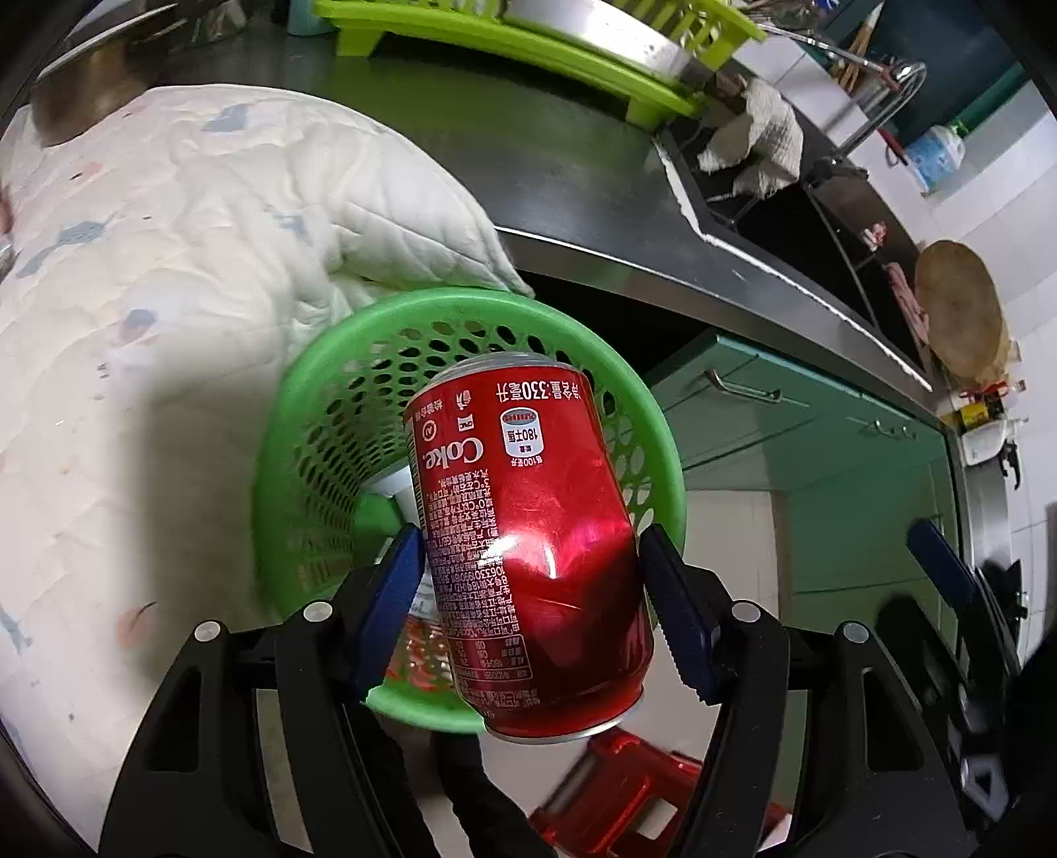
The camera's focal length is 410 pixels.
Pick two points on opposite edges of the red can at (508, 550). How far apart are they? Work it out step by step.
True size: about 5.7 cm
Opposite edges: (430, 566), (631, 526)
Size in pixels = sqrt((631 - 430)^2 + (566 - 526)^2) = 205 px
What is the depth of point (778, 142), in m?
0.259
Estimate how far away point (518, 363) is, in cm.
11.2
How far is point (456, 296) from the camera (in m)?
0.250
